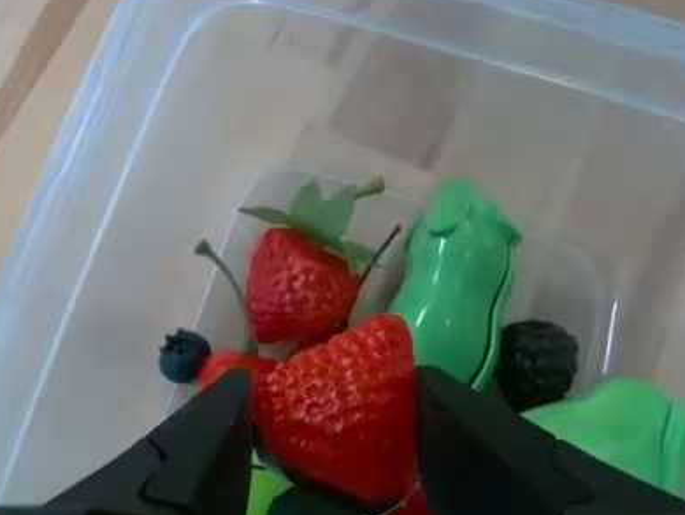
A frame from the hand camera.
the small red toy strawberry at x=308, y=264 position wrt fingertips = 1 cm left, 1 cm up, 5 cm forward
